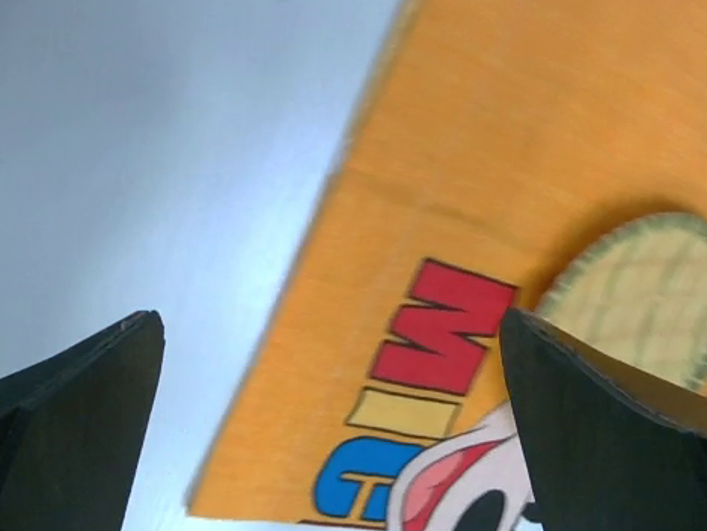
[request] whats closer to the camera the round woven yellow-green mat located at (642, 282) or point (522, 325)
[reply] point (522, 325)
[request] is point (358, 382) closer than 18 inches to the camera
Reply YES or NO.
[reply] YES.
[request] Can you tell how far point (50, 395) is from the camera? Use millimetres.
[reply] 90
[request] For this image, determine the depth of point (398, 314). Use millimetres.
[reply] 320
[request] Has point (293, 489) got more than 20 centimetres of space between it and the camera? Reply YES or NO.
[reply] YES.
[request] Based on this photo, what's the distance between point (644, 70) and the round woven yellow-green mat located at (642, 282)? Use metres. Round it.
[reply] 0.13
